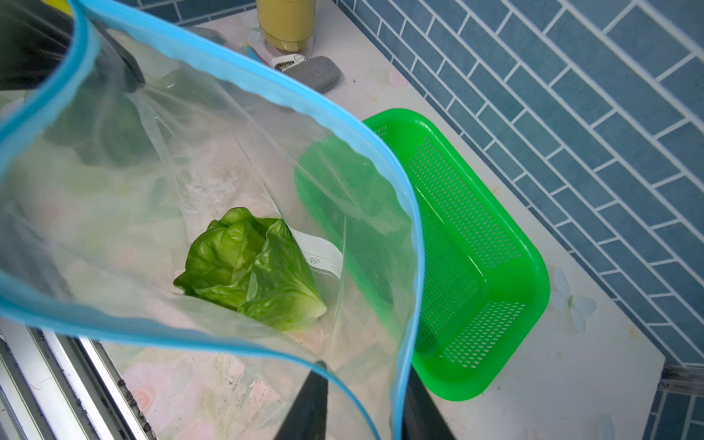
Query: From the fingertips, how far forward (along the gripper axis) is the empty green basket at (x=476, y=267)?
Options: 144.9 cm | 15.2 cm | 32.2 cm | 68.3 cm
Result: 32.2 cm
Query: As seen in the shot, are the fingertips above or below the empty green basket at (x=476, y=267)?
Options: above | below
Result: below
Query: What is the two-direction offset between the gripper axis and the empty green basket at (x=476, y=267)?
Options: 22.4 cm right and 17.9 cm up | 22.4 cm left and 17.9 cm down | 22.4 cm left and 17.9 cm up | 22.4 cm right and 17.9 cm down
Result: 22.4 cm right and 17.9 cm down
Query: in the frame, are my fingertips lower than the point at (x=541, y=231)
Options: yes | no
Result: yes
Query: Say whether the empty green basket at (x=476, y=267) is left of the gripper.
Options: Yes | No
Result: No
